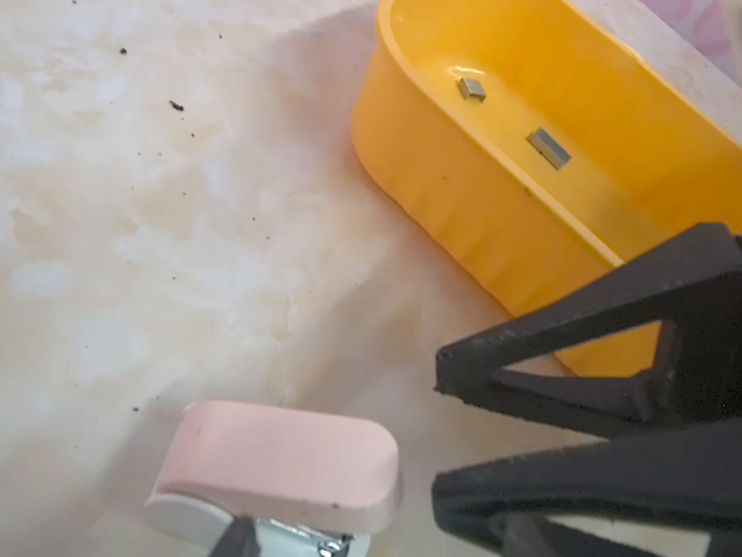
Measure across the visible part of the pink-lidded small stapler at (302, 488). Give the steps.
Physical size ≈ 6.2 cm
Opposite edges: (170, 445), (393, 518)
Size in the image = √((393 − 170)² + (518 − 445)²) = 235 px
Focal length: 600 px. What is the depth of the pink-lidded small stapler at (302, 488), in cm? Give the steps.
Distance = focal length × physical size ÷ size in the image = 600 × 6.2 ÷ 235 = 15.8 cm
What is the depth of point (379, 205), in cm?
27.9
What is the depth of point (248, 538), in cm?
8.7
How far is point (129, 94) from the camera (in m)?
0.258
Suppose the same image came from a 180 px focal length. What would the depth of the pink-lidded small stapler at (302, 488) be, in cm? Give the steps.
Distance = focal length × physical size ÷ size in the image = 180 × 6.2 ÷ 235 = 4.7 cm
